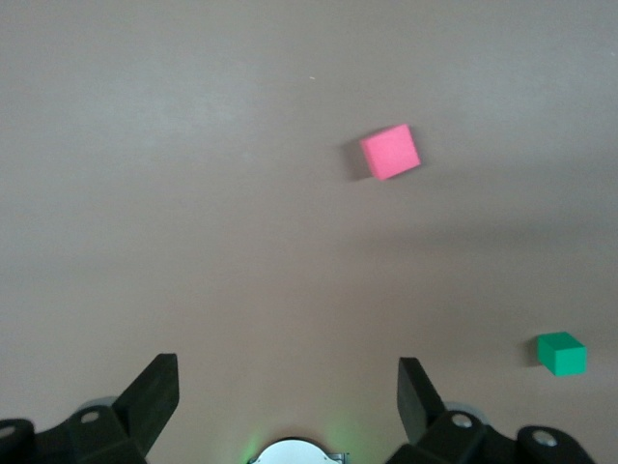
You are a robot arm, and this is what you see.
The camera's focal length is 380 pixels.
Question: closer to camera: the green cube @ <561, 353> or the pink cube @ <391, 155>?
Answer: pink cube

